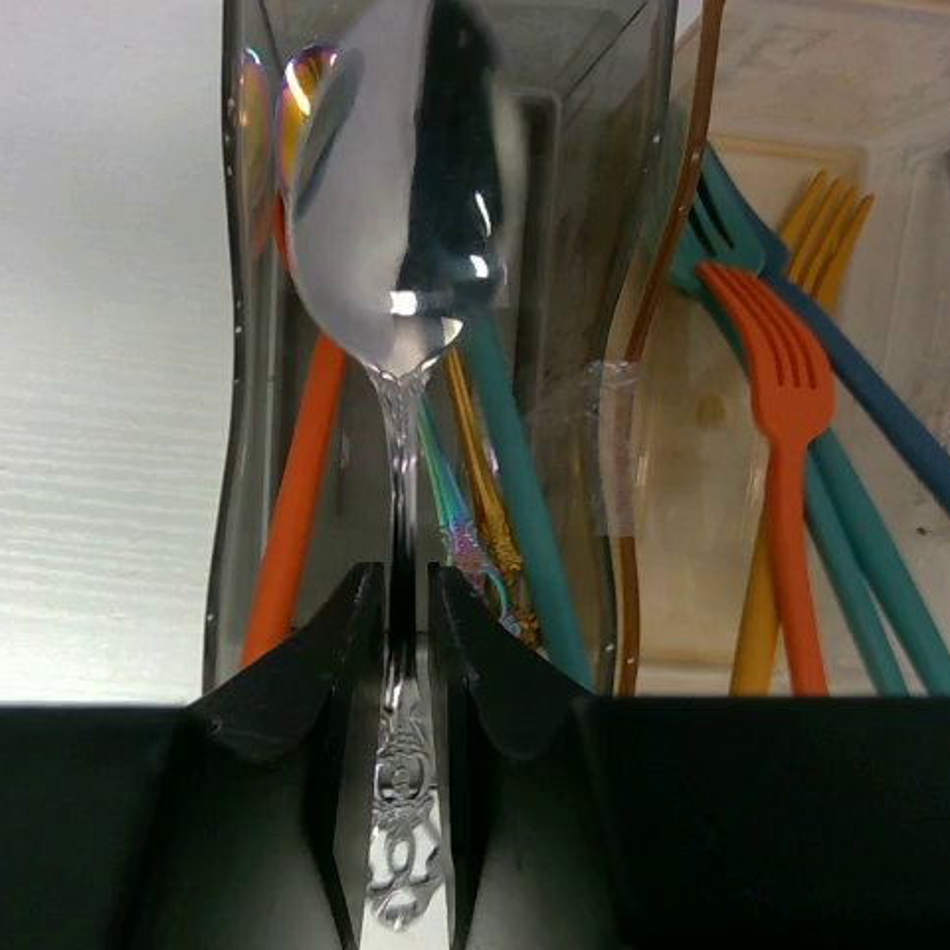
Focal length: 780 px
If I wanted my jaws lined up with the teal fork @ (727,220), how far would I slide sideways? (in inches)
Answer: Maybe 3.2 inches to the right.
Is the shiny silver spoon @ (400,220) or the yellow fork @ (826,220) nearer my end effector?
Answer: It would be the shiny silver spoon.
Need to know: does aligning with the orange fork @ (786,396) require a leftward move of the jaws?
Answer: No.
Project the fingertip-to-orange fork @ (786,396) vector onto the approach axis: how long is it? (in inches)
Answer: 1.6 inches ahead.
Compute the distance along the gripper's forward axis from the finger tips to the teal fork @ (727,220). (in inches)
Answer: Something like 3.7 inches.
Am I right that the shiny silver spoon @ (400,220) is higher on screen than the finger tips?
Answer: Yes.
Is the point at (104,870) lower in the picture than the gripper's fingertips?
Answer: Yes.
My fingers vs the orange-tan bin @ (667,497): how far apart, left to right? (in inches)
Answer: 2.9 inches to the right, roughly.
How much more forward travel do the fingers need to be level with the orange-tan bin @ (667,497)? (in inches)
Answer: Approximately 2.2 inches.
